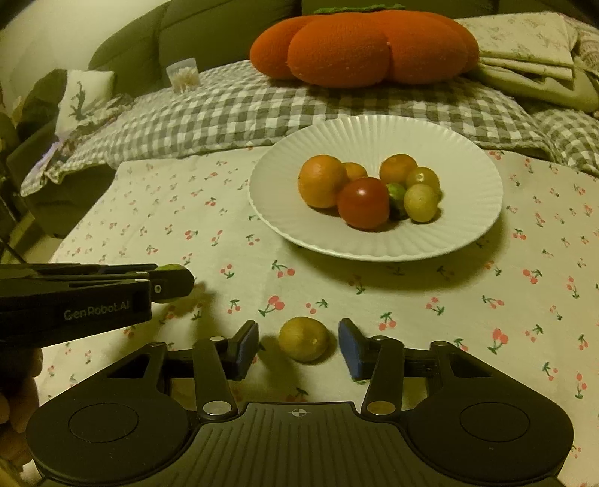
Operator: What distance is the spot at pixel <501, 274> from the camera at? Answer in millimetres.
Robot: That's 165 millimetres.
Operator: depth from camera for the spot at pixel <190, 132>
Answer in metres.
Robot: I'd say 0.368 metres.
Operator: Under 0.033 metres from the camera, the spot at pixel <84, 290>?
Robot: no
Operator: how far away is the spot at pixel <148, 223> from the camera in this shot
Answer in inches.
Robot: About 11.5 inches.
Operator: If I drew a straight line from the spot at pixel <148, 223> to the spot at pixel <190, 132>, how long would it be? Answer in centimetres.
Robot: Somewhere around 16.7 centimetres.
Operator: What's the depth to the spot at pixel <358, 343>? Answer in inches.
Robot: That's 4.0 inches.
